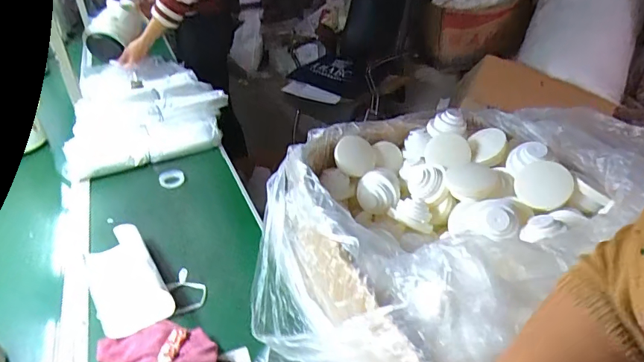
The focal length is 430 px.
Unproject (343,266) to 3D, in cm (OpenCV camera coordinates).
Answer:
(2.8, 11.4, 57.8)

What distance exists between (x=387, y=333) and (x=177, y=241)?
53.7cm

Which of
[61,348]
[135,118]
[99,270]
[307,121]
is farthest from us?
[307,121]

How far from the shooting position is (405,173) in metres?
0.944

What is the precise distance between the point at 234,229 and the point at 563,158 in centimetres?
64.9

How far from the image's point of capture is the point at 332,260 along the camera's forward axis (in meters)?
0.602

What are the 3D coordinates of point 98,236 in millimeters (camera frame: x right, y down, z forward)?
(-444, 110, 862)

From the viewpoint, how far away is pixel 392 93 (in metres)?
2.628

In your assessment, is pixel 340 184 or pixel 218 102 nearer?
pixel 340 184

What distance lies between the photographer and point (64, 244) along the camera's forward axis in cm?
90.1

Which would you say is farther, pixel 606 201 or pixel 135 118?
pixel 135 118

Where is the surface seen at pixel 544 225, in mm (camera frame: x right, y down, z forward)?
(342, 68, 667)

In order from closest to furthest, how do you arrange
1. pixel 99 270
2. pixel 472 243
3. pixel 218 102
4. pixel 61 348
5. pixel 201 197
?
1. pixel 472 243
2. pixel 61 348
3. pixel 99 270
4. pixel 201 197
5. pixel 218 102

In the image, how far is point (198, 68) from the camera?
1830mm

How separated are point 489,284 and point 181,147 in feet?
2.997

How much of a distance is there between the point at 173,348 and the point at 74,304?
232 mm

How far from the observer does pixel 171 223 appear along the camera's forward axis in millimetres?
923

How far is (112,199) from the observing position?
3.306 ft

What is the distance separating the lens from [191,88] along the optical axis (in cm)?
139.5

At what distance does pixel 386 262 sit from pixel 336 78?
1814mm

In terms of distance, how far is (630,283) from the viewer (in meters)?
0.284

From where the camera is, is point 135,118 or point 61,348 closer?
point 61,348

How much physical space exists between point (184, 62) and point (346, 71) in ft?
2.699
